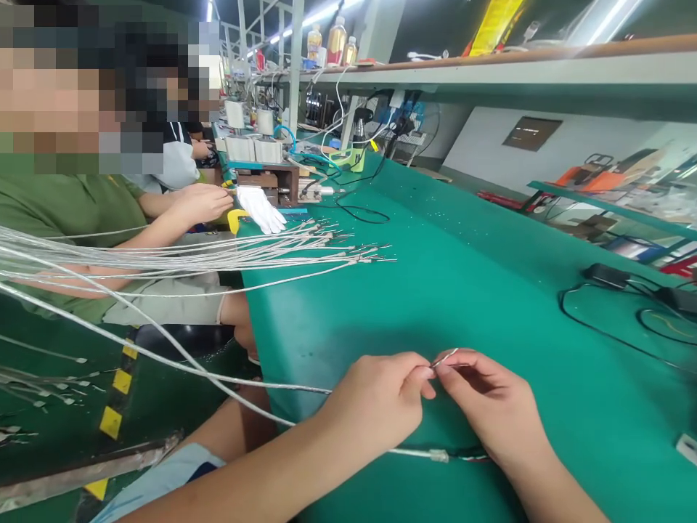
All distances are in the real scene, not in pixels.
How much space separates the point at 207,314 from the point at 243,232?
297 mm

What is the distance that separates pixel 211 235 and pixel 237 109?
549 millimetres

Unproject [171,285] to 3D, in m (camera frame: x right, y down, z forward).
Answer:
(-0.454, 0.079, 0.589)

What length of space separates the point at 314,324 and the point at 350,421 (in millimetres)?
167

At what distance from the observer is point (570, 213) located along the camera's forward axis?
10.830 feet

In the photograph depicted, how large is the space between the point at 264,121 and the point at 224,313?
585mm

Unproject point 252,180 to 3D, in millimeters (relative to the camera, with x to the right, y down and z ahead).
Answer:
(-213, -237, 505)

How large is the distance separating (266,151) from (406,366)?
22.10 inches

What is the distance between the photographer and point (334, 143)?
1.63m

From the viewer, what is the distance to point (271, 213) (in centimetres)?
53.4

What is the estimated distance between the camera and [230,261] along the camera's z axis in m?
0.39

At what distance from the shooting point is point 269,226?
51.0 cm

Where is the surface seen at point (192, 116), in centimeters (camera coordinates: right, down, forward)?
(-79.8, -98.4, 117.6)

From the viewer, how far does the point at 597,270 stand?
2.064ft

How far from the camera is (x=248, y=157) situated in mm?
475

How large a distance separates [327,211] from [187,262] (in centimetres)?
40.6

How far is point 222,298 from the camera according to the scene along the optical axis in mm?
593

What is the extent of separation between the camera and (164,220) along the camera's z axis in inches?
18.13
